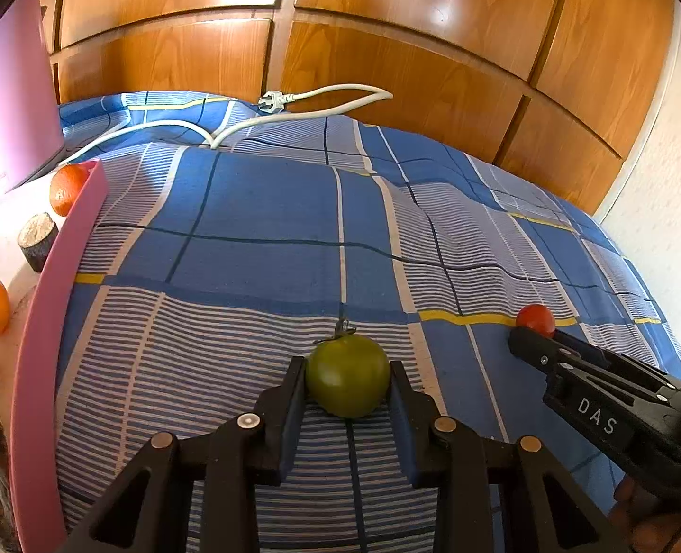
Prompt: camera-to-spot at pixel (278, 244) minus camera-to-spot at pixel (449, 456)?
Response: 111mm

Prompt: Less than 200mm between the lens and the spot at pixel (299, 89)? Yes or no?
Response: no

Prompt: Looking at this photo, what's the depth of the spot at pixel (372, 62)?
Response: 310mm

